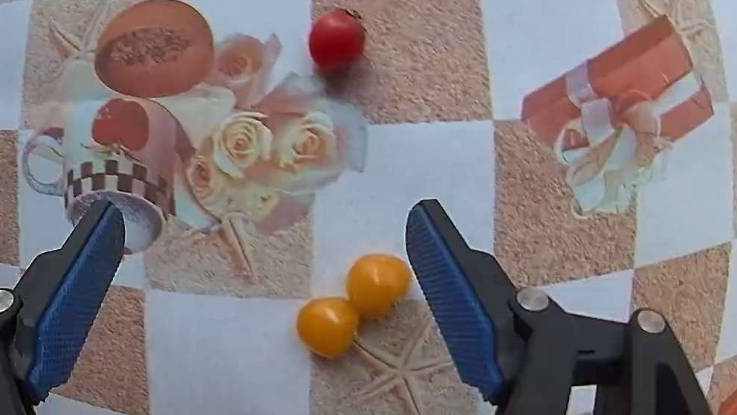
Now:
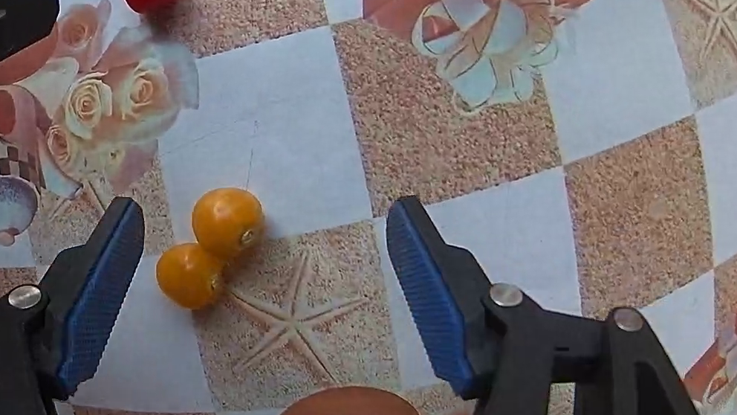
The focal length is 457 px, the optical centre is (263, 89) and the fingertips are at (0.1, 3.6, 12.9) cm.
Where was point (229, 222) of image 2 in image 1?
[387, 288]
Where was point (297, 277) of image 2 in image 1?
[417, 334]
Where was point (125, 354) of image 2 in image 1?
[231, 384]
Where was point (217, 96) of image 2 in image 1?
[382, 164]
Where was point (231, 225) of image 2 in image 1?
[388, 291]
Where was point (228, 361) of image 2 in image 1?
[334, 399]
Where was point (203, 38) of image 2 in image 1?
[378, 105]
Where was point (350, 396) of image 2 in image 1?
out of view
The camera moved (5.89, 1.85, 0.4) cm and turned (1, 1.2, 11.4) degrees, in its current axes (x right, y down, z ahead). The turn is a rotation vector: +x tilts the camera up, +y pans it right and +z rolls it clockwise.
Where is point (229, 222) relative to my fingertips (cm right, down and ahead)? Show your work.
In image 1: (387, 288)
Lens distortion: too large to triangulate
Estimated depth ≈ 12.8 cm
Right of the camera ≈ -1.0 cm
Down from the camera ≈ 3.9 cm
From the fingertips = (right, down, depth) - fingertips = (-1.0, 3.9, 12.8) - (0.1, 3.6, 12.9) = (-1.1, 0.3, -0.1) cm
Between the fingers? yes
